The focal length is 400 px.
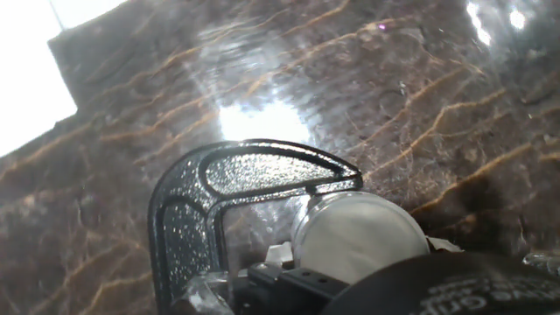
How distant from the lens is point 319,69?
271mm

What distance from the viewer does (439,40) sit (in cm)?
27.1

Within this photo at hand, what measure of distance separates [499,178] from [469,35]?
0.10 metres

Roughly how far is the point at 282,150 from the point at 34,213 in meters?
0.17

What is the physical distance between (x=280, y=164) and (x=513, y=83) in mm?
168

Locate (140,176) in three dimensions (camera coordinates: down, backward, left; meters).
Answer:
(0.011, -0.268, 0.098)

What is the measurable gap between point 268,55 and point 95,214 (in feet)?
0.52

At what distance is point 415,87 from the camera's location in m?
0.27

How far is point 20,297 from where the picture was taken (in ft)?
0.87

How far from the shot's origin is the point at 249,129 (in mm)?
269

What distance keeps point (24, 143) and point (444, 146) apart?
0.28m

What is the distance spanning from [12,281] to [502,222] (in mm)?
331

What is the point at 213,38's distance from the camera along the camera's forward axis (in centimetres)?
27.2

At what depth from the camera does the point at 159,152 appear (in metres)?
0.27

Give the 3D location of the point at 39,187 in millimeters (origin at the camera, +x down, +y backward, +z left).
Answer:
(18, -267, 165)

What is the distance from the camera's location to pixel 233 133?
0.882 feet

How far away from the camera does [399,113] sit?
26.9 cm

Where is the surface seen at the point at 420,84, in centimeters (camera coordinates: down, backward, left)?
(-5.1, -27.0, -9.2)
